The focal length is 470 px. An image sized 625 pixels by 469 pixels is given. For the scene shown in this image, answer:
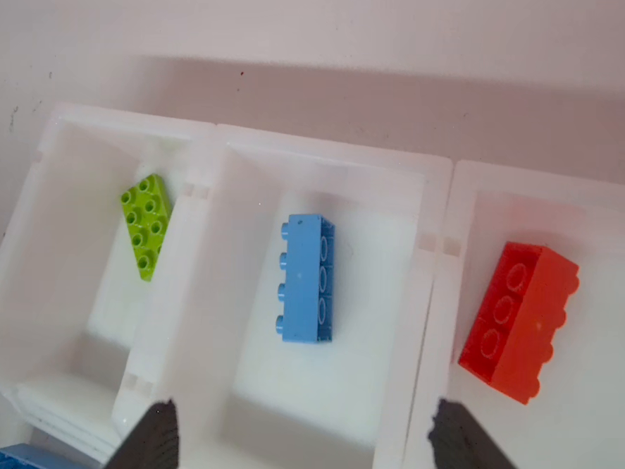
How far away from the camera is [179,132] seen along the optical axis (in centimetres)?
24.9

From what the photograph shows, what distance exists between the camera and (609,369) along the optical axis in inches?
9.41

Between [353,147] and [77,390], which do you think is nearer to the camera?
[353,147]

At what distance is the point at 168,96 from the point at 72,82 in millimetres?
106

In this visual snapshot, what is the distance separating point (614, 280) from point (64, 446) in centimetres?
34.4

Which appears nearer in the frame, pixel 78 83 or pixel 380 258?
pixel 380 258

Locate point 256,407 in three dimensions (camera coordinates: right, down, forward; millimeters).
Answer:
(-33, 91, 290)

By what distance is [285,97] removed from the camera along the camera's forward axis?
12.79 inches

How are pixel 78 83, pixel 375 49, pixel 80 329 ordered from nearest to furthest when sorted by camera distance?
pixel 375 49
pixel 80 329
pixel 78 83

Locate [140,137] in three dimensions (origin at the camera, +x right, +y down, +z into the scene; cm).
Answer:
(-10.1, -5.4, 27.0)

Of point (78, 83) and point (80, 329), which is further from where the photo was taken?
point (78, 83)

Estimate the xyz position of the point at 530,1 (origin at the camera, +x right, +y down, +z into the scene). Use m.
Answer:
(0.136, -0.137, 0.282)

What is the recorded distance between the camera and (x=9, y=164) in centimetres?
39.9

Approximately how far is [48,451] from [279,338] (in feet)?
0.58

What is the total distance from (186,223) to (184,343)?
54mm

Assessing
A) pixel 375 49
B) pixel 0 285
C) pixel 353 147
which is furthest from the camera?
pixel 375 49

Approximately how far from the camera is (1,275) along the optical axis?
10.85 inches

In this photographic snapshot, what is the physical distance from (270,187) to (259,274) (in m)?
0.05

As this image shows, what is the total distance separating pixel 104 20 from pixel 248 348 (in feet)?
0.98

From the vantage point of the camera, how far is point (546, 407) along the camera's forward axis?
0.24 metres

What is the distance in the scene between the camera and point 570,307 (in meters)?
0.25

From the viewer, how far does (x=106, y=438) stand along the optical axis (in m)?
0.27

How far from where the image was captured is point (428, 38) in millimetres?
299
